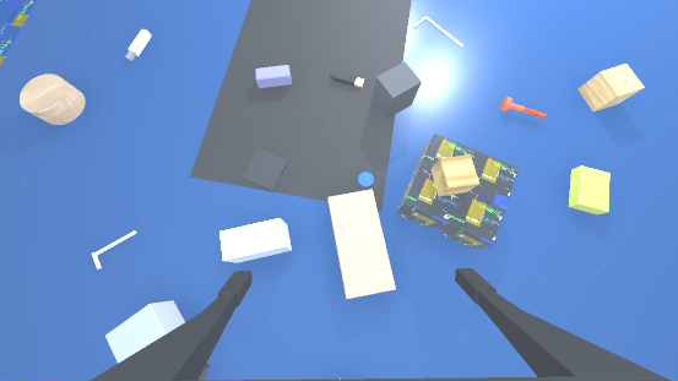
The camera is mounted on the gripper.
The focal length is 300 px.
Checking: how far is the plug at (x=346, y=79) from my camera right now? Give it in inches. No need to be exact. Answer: Approximately 17 inches
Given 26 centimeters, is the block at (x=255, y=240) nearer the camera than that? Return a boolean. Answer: False
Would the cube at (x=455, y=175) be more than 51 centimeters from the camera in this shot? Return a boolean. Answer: False
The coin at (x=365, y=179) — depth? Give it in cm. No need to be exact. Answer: Approximately 41 centimeters
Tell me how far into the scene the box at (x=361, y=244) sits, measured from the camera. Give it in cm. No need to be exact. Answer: Approximately 36 centimeters
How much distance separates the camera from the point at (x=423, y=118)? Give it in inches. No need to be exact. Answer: Approximately 17 inches
